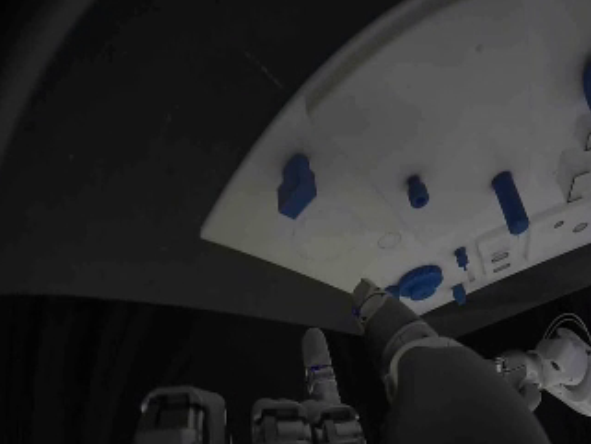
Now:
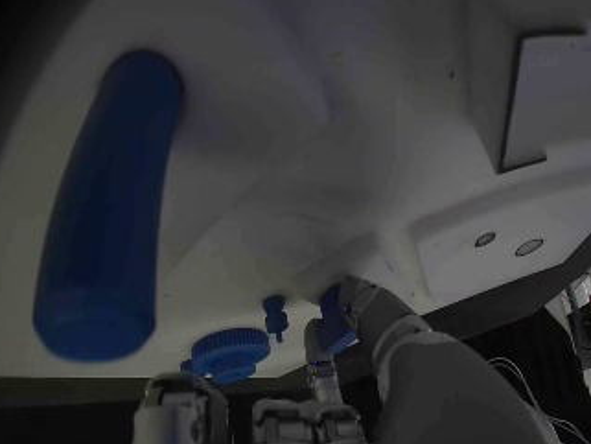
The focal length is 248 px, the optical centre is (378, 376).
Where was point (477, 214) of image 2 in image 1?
[554, 214]
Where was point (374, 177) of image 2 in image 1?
[522, 201]
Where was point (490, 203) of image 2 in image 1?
[560, 209]
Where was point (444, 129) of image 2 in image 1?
[546, 186]
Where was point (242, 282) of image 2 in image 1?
[455, 237]
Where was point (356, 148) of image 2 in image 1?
[521, 192]
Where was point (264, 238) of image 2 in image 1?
[478, 218]
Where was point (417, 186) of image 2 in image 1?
[533, 204]
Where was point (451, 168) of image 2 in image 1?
[546, 197]
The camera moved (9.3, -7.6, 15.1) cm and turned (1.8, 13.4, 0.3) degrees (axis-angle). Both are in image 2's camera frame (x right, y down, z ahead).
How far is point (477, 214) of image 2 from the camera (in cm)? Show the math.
Same point in image 1: (554, 214)
Lens distortion: too large to triangulate
Estimated depth ~ 10.6 cm
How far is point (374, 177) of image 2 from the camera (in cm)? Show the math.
Same point in image 1: (522, 201)
Lens distortion: too large to triangulate
Estimated depth ~ 7.9 cm
